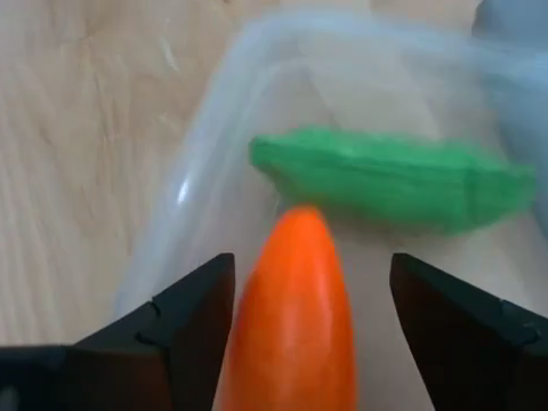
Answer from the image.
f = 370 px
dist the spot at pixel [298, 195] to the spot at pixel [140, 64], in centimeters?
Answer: They're about 10 centimeters apart.
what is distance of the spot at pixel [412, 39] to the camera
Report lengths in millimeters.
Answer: Looks like 177 millimeters.
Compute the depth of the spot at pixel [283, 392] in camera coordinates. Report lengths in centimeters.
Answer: It's about 8 centimeters away.
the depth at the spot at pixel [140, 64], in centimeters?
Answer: I'd estimate 16 centimeters.
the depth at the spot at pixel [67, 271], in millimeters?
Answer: Close to 128 millimeters.
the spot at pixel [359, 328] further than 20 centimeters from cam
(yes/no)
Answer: no
